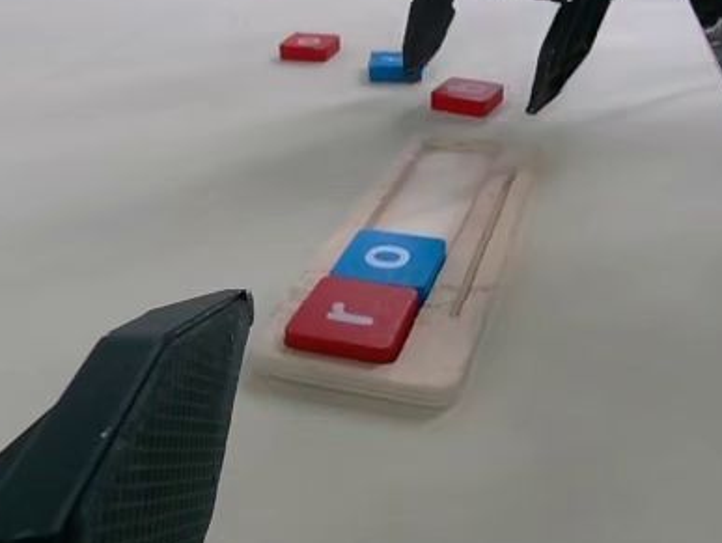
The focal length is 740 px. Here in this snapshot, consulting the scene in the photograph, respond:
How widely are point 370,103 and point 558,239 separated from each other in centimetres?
15.9

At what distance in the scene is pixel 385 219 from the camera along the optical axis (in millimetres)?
266

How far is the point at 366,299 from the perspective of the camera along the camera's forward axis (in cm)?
20.4

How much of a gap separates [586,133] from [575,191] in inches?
2.37

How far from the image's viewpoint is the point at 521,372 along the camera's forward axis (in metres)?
0.199

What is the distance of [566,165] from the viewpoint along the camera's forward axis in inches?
12.16

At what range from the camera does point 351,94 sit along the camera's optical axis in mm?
398

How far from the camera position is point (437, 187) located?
28.5 centimetres

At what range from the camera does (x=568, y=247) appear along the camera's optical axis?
0.832 feet

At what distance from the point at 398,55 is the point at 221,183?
154 mm

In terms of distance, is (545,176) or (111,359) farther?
(545,176)

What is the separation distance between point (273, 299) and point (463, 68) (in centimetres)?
23.7

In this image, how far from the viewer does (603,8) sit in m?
0.313

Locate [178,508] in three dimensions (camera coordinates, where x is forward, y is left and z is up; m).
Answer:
(0.077, 0.018, -0.024)

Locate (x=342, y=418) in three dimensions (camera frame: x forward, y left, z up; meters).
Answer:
(0.186, 0.004, -0.037)

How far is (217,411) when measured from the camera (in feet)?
0.299

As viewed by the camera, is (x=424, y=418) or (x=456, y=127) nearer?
(x=424, y=418)

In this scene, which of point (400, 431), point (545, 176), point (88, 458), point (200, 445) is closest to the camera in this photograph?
point (88, 458)

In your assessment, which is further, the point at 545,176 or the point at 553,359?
the point at 545,176

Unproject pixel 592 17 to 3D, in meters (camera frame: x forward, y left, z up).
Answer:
(0.313, -0.102, 0.112)

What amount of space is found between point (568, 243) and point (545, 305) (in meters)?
0.041

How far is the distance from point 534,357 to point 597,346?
19mm

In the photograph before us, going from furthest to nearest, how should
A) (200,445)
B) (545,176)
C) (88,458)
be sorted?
(545,176) > (200,445) > (88,458)
